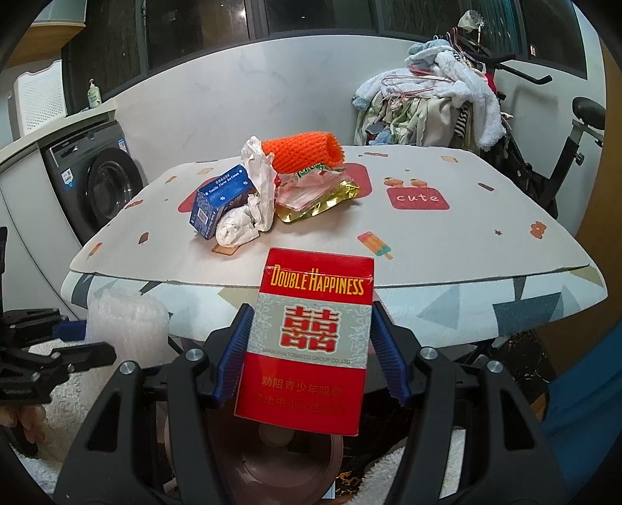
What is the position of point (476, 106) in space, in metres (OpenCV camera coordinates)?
(0.595, -0.514, 0.595)

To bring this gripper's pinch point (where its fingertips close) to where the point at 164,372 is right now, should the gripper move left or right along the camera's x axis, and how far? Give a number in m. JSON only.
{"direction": "left", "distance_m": 0.055}

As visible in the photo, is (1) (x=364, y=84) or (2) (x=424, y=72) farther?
(1) (x=364, y=84)

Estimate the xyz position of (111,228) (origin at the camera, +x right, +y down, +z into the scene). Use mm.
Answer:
(-474, -49, 420)

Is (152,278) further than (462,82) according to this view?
No

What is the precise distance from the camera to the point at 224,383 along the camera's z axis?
69 mm

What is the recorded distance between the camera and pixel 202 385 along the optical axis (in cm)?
6.3

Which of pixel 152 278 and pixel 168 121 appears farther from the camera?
pixel 168 121

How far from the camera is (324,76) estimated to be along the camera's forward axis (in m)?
1.02

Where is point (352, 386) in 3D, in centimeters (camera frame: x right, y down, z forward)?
(1.7, 5.7, 8.7)

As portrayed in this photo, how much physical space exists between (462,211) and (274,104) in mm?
1139

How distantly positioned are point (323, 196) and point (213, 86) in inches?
45.15

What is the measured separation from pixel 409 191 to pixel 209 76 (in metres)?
1.20

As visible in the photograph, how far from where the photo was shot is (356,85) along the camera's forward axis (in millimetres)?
1070

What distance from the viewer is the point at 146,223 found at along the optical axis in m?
0.40

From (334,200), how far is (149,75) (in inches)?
56.22

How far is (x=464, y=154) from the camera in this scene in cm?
52.4

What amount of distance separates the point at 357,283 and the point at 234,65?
4.320 ft

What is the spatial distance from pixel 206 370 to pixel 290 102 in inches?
51.76

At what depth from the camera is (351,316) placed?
0.10m

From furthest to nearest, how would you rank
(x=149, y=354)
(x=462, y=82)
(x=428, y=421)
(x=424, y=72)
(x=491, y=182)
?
(x=424, y=72)
(x=462, y=82)
(x=491, y=182)
(x=149, y=354)
(x=428, y=421)

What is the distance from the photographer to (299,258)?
0.12 m

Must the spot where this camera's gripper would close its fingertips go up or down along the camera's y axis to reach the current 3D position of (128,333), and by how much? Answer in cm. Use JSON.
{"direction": "down", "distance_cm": 2.3}

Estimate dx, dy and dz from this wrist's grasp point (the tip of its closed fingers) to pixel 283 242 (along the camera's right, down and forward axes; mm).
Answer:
(-35, -44, 166)

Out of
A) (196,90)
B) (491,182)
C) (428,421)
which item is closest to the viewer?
(428,421)

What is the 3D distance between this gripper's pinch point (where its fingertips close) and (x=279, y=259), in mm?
36

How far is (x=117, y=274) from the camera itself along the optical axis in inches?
11.25
